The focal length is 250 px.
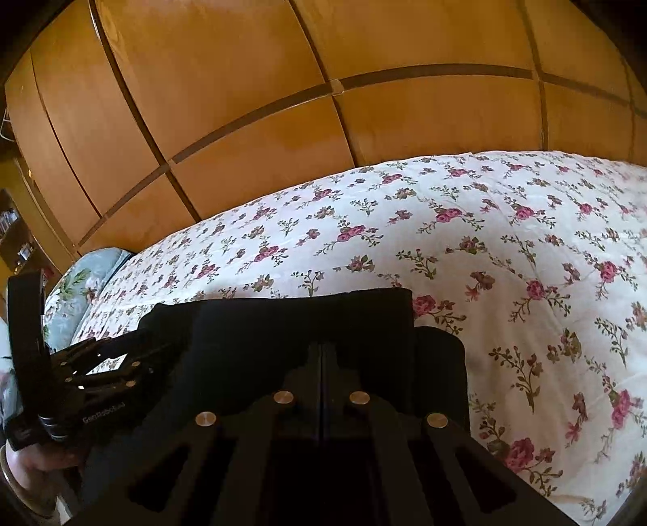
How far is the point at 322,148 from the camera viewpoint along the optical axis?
0.385 m

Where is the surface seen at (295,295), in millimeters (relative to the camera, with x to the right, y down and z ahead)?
(-23, 12, 218)

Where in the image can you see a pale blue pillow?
[77, 279]

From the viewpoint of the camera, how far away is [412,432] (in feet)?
0.210

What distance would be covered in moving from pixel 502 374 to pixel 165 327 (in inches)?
10.80

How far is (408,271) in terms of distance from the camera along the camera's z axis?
18.8 centimetres

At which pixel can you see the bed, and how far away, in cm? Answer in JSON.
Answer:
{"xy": [505, 251], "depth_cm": 16.1}

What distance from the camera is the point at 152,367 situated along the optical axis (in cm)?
14.5

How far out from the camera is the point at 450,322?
145 millimetres

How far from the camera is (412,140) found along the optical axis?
1.137ft

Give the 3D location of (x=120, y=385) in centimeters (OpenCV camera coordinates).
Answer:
(-12.7, 6.6, 10.7)

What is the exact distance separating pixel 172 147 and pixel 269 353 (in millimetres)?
499

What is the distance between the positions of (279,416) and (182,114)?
524 mm

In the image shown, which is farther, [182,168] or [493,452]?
[182,168]

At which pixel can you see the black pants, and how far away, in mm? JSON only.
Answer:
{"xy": [307, 324], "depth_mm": 153}

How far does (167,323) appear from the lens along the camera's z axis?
21.0 cm

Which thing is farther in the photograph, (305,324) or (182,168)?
(182,168)

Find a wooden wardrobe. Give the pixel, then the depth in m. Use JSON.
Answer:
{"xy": [263, 121], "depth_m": 0.359}

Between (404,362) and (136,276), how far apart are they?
1.783ft

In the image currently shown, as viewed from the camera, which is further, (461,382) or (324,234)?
(324,234)

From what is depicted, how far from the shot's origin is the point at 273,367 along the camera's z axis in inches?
5.46
